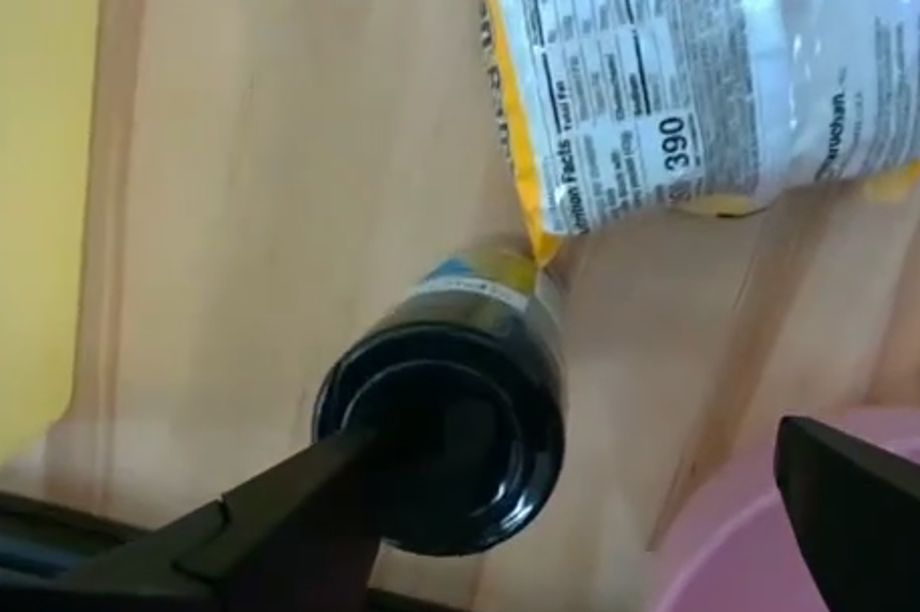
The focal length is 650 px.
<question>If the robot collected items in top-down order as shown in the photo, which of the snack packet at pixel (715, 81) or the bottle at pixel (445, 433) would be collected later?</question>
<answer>the bottle</answer>
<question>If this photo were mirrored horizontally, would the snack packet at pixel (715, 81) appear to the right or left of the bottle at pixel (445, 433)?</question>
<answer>left</answer>
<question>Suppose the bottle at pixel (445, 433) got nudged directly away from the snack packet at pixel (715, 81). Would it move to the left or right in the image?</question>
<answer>left</answer>
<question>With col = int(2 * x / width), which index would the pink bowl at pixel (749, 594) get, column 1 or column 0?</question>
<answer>column 1</answer>
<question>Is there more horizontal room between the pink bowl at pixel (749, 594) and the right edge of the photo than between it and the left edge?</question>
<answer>no</answer>
